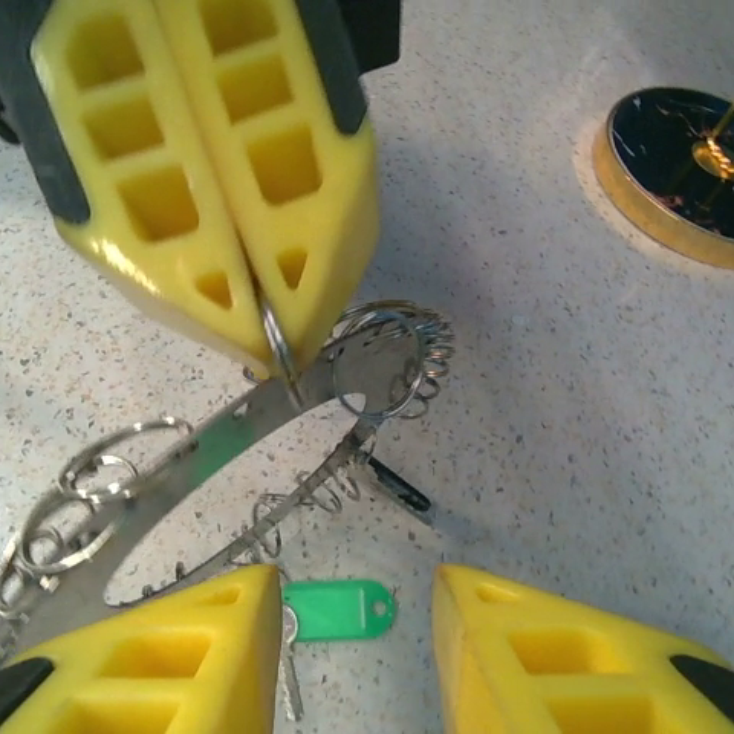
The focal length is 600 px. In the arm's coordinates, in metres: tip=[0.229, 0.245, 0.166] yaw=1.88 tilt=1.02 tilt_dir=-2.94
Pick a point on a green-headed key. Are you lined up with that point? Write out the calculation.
Green-headed key: at (343, 607)
Where the gripper would land, going straight down: (286, 679)
Error right in the image ~ 0.021 m
Error up in the image ~ 0.026 m
Image right, in the arm's axes = (cos(yaw), sin(yaw)) = (cos(1.88), sin(1.88)) = (-0.304, 0.953)
Image up, in the arm's axes = (-sin(yaw), cos(yaw)) = (-0.953, -0.304)
Move = error right * image right + error up * image up = 0.021 * (-0.304, 0.953) + 0.026 * (-0.953, -0.304) = (-0.031, 0.012) m
Target = tip + move = (0.229, 0.245) + (-0.031, 0.012) = (0.198, 0.257) m
Length of the move = sqrt((-0.031)**2 + 0.012**2) = 0.033 m
Lined up (within 0.02 m)? 0.033 >= 0.02, so no
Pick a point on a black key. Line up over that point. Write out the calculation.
Black key: at (402, 483)
Where the gripper would land, going straight down: (286, 679)
Error right in the image ~ 0.048 m
Error up in the image ~ 0.080 m
Image right, in the arm's axes = (cos(yaw), sin(yaw)) = (cos(1.88), sin(1.88)) = (-0.304, 0.953)
Image up, in the arm's axes = (-sin(yaw), cos(yaw)) = (-0.953, -0.304)
Move = error right * image right + error up * image up = 0.048 * (-0.304, 0.953) + 0.080 * (-0.953, -0.304) = (-0.091, 0.021) m
Target = tip + move = (0.229, 0.245) + (-0.091, 0.021) = (0.138, 0.266) m
Length of the move = sqrt((-0.091)**2 + 0.021**2) = 0.093 m
Already lined up (within 0.02 m)? 0.093 >= 0.02, so no
